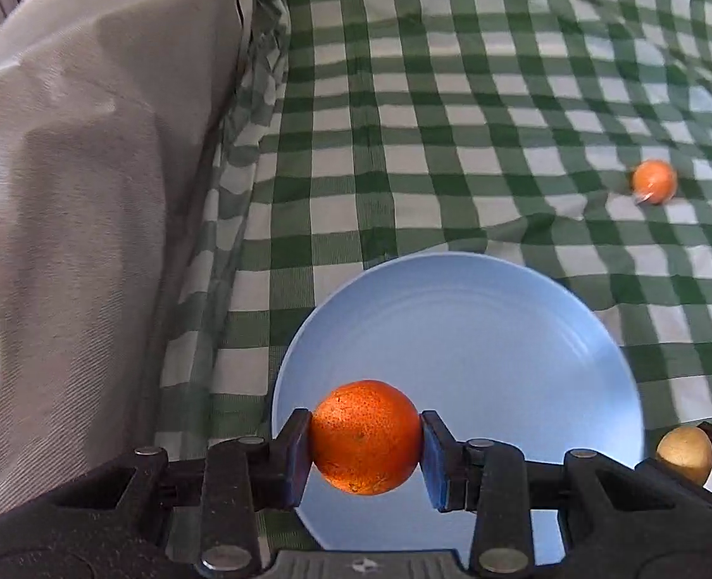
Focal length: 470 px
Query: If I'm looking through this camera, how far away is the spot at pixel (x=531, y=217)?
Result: I'd estimate 32.2 cm.
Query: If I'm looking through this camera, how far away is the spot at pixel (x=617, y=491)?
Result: I'd estimate 7.9 cm.
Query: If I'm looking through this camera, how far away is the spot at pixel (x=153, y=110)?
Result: I'd estimate 24.3 cm.
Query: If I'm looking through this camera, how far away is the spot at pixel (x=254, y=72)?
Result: I'd estimate 39.7 cm.
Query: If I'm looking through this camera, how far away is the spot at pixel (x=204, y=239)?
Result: I'd estimate 29.2 cm.
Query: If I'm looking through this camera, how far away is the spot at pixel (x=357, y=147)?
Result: I'd estimate 37.2 cm.
